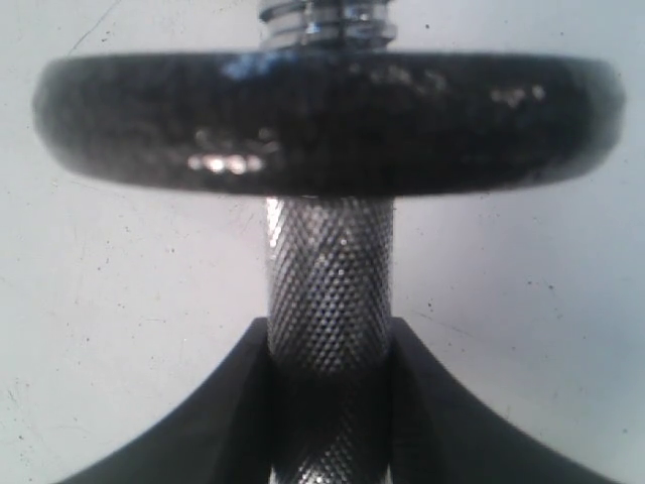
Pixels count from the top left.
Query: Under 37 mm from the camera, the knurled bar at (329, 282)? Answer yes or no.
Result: no
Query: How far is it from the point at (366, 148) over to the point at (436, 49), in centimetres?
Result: roughly 12 cm
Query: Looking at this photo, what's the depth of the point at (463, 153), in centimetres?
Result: roughly 7 cm
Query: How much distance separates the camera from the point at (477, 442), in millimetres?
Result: roughly 68 mm
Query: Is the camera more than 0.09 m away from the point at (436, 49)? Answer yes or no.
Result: yes
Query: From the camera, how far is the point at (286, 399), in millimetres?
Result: roughly 93 mm
